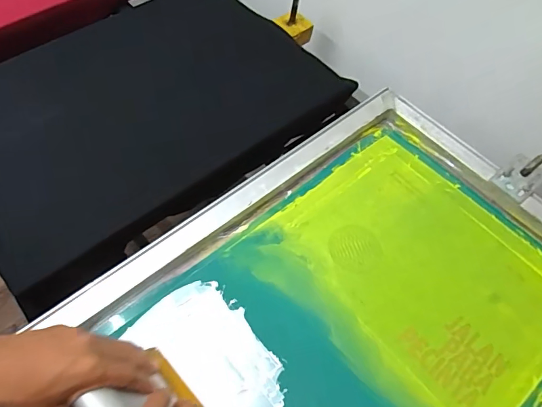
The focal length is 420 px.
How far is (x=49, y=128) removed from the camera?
0.646 m

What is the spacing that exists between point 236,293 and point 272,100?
1.059 ft

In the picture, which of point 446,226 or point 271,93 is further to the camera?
point 271,93

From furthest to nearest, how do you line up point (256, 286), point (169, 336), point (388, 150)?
point (388, 150) > point (256, 286) > point (169, 336)

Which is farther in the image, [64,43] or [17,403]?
[64,43]

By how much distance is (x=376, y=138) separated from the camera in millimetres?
691

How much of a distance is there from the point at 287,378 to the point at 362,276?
165 mm

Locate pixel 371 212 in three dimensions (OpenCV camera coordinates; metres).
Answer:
(0.139, 0.014, 0.611)

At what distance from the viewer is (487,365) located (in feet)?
1.697

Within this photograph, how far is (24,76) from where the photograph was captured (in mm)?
685

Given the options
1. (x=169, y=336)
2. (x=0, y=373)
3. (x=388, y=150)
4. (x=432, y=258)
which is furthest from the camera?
(x=388, y=150)

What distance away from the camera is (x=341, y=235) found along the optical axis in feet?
1.904

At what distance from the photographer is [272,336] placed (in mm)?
494

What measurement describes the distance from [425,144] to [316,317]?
34.0 centimetres

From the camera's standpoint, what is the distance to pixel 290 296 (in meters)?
0.524

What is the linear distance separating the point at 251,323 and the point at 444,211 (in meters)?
0.330

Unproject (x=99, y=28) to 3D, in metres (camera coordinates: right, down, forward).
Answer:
(-0.311, -0.318, 0.736)

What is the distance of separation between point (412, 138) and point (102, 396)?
0.574 metres

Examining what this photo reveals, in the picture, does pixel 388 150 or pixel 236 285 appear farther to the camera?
pixel 388 150

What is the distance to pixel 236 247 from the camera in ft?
1.802

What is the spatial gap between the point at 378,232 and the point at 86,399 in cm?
41.6

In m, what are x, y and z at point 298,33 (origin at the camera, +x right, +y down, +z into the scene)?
(0.051, -0.333, 0.845)

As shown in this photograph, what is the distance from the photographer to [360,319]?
525mm
